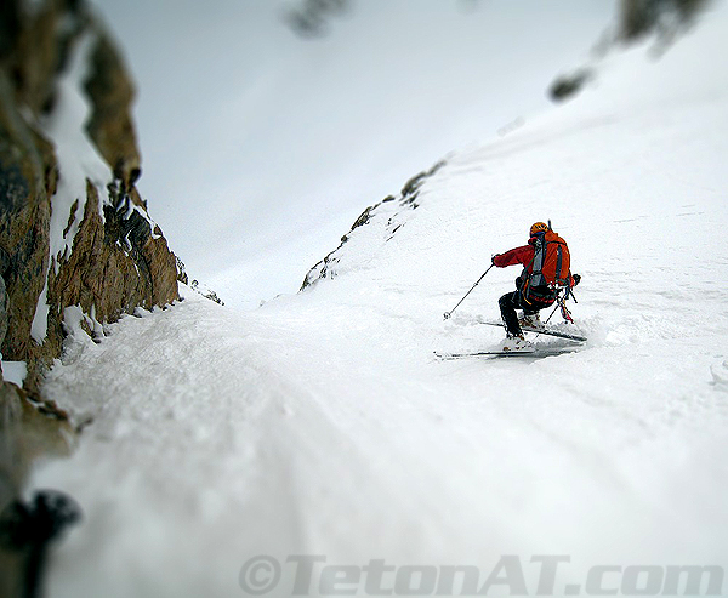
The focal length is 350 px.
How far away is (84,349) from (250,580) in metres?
4.55

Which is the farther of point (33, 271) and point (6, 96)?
point (33, 271)

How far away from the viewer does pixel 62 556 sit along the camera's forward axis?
158 centimetres

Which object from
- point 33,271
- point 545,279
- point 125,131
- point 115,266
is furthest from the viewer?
point 115,266

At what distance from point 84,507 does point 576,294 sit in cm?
1004

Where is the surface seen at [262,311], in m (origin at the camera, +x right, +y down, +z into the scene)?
(-4.90, 0.59, 16.94)

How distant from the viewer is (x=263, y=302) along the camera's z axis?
25.4 m

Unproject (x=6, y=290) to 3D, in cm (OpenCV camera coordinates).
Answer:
(-370, -9, 363)

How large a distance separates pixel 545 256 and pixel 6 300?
21.2 ft

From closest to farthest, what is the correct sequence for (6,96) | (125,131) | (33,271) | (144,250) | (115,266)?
(6,96), (125,131), (33,271), (115,266), (144,250)

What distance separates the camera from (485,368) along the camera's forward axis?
4914mm

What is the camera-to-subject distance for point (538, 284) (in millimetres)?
5164

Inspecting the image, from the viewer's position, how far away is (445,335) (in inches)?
299

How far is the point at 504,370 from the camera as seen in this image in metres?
4.68

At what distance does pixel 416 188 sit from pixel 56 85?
92.9ft

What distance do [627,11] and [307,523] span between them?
5.01m

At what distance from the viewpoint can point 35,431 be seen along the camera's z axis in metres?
2.26

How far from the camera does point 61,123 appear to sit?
75.0 inches

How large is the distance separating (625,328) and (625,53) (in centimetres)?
426

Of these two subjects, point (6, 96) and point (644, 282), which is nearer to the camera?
point (6, 96)

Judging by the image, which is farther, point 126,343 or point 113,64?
point 126,343

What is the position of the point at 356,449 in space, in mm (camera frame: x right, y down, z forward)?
(-54, 1028, 2393)

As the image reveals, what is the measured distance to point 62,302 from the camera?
4.94 metres
